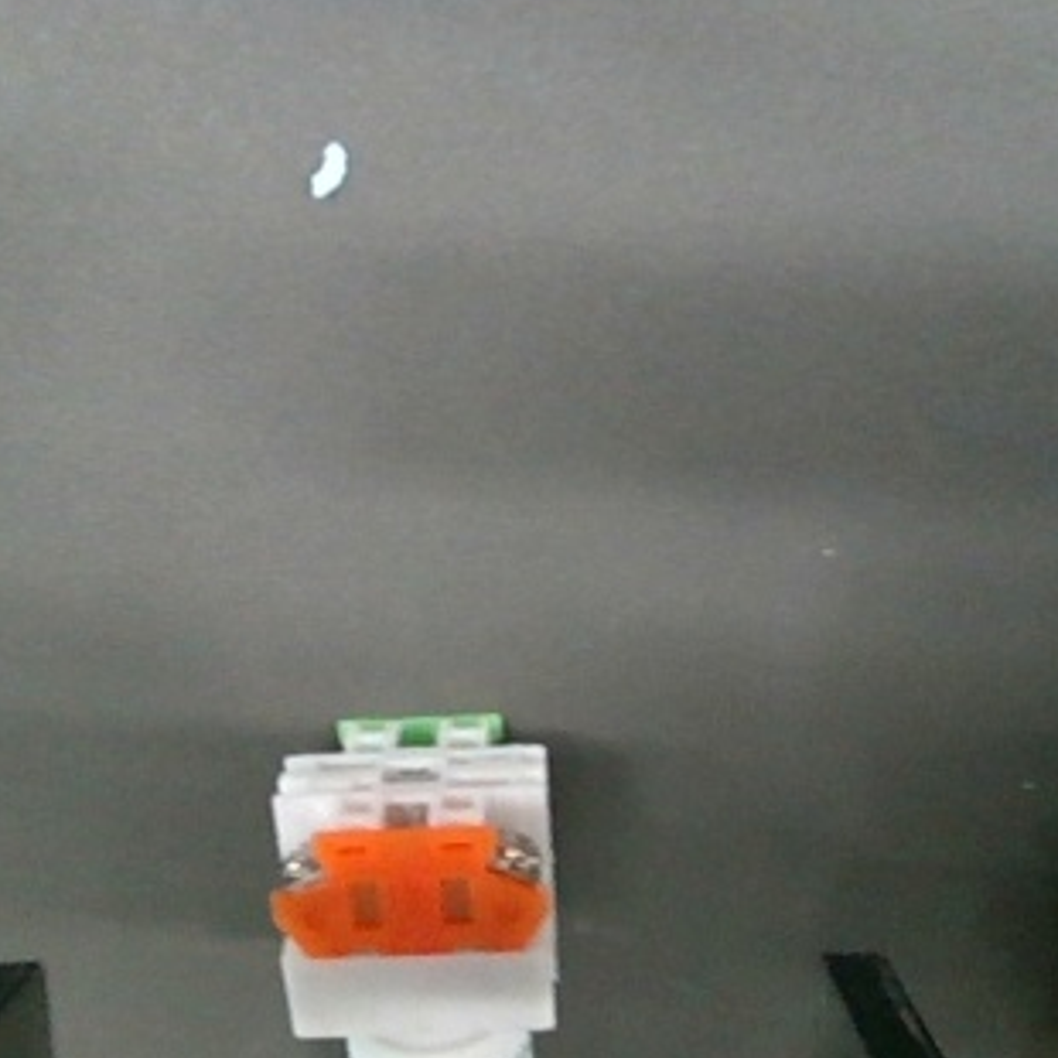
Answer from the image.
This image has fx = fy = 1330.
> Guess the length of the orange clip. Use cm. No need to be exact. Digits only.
4
